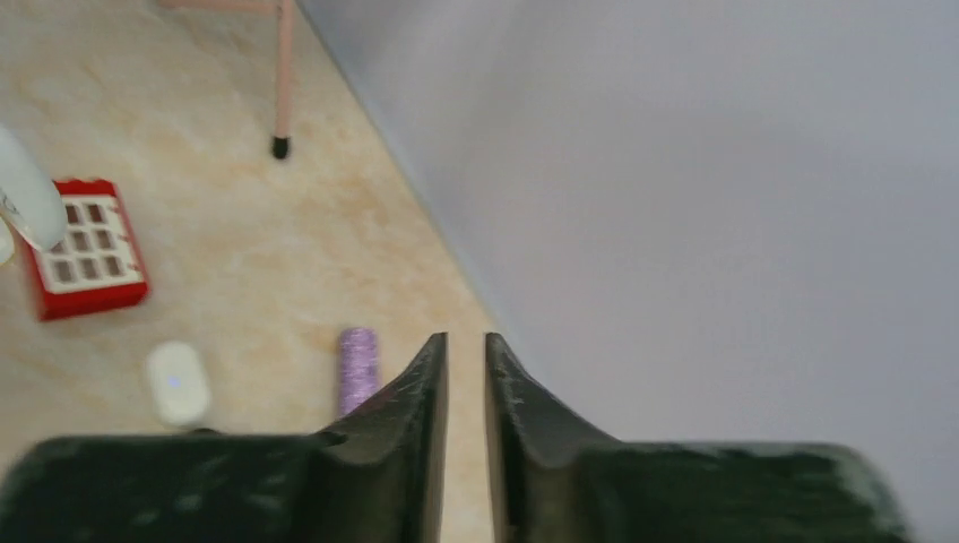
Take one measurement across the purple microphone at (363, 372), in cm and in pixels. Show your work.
Actual size: about 3.7 cm
Opposite edges: (339, 372), (378, 372)
Size in the image = 378 - 339 = 39 px
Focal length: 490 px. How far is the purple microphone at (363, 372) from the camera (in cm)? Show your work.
Distance = focal length * actual size / size in the image = 490 * 3.7 / 39 = 46.5 cm
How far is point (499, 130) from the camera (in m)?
0.64
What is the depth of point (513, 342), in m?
0.74
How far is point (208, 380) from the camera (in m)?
0.40
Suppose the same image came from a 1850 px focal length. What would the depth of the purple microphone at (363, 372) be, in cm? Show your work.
Distance = focal length * actual size / size in the image = 1850 * 3.7 / 39 = 175.5 cm
